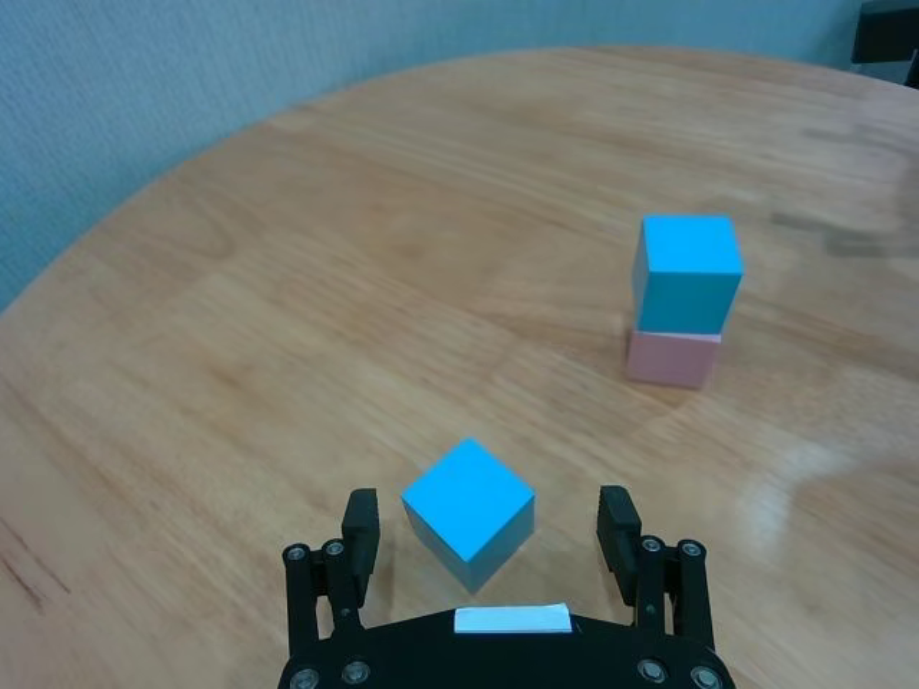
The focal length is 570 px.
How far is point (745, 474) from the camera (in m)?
0.20
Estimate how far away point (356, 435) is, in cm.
22.7
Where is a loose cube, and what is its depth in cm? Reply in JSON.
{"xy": [470, 505], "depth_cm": 17.1}
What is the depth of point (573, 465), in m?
0.21
